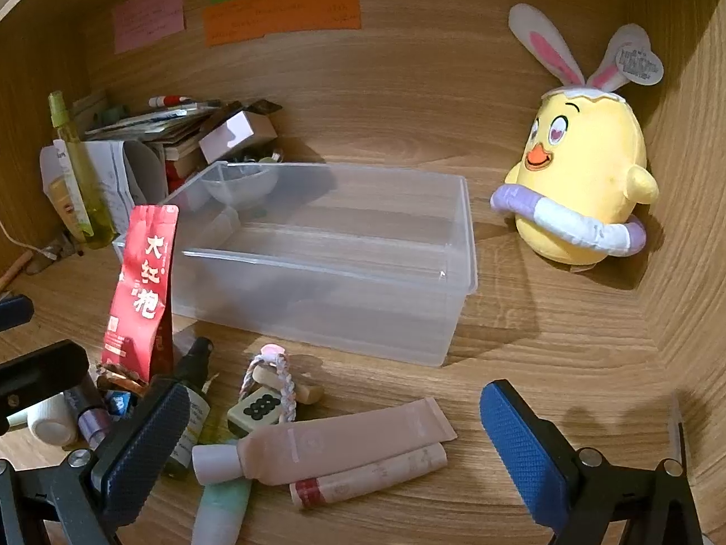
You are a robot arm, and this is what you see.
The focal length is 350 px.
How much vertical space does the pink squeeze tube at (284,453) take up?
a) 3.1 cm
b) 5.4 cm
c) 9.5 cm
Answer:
a)
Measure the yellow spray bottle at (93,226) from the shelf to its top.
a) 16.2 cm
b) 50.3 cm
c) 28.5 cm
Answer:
a)
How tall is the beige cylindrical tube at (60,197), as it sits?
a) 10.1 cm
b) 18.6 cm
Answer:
a)
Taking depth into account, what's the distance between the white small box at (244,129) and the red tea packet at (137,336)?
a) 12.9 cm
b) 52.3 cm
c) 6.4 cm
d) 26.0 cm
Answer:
d)
